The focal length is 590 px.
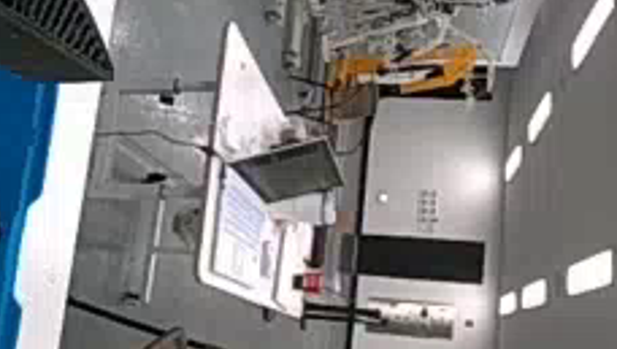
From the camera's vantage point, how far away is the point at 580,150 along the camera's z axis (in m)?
5.68

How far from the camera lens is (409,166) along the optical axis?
8.30 m

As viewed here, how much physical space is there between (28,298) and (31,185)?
16.7 cm

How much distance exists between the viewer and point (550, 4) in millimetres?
7196

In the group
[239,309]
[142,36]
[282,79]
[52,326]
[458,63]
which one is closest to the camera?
[52,326]

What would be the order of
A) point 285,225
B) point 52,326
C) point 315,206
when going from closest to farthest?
point 52,326 < point 315,206 < point 285,225

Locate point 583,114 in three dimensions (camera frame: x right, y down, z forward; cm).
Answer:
(268.0, -57.5, 572.3)

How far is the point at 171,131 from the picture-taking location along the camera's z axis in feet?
9.31

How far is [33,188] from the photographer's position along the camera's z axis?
0.47m

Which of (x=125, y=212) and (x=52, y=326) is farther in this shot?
(x=125, y=212)

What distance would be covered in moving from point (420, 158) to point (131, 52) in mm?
6271

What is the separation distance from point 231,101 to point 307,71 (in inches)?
165.75

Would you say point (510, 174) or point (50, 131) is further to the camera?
point (510, 174)

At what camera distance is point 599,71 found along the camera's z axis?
535.3cm

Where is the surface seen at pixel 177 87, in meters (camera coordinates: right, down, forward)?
(-0.313, -0.204, 1.439)

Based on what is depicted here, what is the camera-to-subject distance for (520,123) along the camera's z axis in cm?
800.2

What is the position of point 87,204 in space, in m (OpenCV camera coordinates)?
(-0.785, 0.110, 2.110)

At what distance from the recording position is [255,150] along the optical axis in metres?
1.56

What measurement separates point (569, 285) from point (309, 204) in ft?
15.56

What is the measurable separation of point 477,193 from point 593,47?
9.782 feet

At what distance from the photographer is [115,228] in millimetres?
2285

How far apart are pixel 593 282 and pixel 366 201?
3817 millimetres

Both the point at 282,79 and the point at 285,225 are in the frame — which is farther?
the point at 282,79
